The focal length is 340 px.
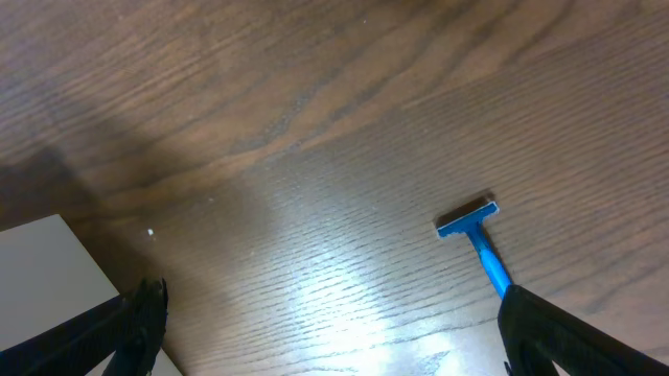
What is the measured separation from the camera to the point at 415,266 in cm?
24.5

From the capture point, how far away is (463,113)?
21.8cm

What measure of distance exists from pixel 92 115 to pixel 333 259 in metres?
0.212

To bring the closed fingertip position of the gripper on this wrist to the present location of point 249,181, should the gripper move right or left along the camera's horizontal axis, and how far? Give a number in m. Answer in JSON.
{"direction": "left", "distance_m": 0.060}

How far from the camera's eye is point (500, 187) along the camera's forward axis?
22.5 cm

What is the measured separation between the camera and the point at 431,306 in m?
0.250

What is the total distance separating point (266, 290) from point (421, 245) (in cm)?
12.5

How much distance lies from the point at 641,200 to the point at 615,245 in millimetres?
33

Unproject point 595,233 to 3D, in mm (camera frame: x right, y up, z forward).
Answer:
(175, -31, 222)

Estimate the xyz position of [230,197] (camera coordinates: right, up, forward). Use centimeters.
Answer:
(-7.5, -0.8, 25.3)

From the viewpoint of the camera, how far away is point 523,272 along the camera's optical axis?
0.235m

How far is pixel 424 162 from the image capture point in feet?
0.749

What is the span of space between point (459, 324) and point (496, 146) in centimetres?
13.2

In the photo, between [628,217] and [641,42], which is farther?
[628,217]

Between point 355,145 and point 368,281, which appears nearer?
point 355,145

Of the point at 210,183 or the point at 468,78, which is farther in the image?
the point at 210,183

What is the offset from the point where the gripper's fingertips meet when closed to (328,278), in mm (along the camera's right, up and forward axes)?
(-2, -35, 162)

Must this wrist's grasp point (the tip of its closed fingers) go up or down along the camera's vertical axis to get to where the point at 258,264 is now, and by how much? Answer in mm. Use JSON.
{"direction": "down", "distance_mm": 26}

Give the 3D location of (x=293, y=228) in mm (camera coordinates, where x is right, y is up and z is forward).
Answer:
(-28, -31, 252)

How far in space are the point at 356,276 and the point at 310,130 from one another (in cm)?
11.2

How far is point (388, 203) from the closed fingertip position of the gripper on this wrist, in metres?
0.150

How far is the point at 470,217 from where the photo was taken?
226 millimetres

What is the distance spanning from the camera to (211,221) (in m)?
0.260

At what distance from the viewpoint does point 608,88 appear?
0.203 m

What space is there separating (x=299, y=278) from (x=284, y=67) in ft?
0.505
